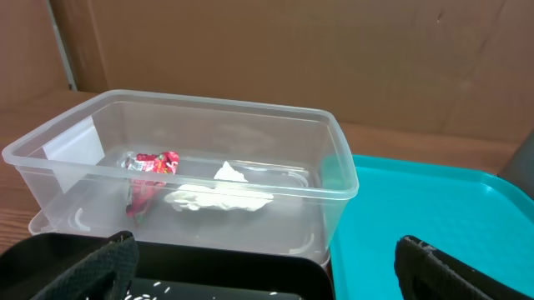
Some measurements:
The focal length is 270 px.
Measured from the camera, the red wrapper is thirty-seven centimetres away.
Relative to the jaws, the side-to-side position of the red wrapper is seventeen centimetres left.
